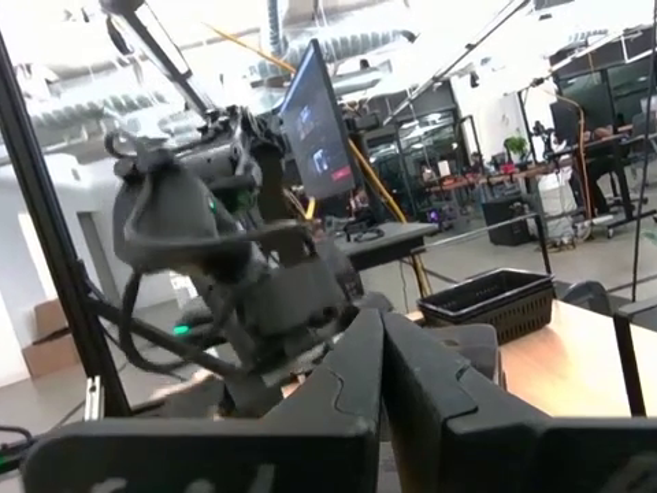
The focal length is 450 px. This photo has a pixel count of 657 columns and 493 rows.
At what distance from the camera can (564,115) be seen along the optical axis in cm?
399.9

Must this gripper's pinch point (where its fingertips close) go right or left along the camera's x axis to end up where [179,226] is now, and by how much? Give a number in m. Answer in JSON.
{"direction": "left", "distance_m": 0.098}

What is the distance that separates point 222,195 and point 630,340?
279mm

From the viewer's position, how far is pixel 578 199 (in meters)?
3.900

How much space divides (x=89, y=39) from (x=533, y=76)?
393.5 centimetres

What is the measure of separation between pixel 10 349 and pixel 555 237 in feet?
16.583

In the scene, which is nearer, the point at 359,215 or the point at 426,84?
the point at 359,215

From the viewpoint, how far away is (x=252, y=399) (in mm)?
273

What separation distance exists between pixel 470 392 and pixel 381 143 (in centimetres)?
473.8

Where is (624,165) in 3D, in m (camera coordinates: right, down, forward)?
(2.634, -0.723, 3.832)

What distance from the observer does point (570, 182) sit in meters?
3.927

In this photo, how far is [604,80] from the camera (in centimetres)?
399.2

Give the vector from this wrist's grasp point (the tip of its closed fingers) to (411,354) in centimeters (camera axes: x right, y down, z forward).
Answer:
(0.1, 0.1, -2.7)

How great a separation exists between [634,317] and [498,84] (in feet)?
15.605

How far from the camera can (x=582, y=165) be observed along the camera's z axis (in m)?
3.864

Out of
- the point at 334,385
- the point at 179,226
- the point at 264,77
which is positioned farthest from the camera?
the point at 264,77

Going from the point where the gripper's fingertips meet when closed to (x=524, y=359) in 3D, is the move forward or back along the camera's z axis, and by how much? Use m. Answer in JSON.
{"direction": "forward", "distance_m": 0.437}

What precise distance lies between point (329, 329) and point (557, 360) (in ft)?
1.177

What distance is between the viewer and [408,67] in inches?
179.22

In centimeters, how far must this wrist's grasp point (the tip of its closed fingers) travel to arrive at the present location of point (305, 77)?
121.7

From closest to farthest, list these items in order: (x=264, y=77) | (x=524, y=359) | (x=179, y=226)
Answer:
(x=179, y=226) → (x=524, y=359) → (x=264, y=77)

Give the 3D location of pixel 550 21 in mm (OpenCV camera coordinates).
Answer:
(2175, -2199, 4242)

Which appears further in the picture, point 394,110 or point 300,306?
point 394,110

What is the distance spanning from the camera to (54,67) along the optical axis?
3.456 meters

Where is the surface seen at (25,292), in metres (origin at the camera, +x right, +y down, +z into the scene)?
(-2.921, 0.443, 4.351)

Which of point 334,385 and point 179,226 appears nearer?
point 334,385

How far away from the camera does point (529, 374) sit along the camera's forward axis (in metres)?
0.506
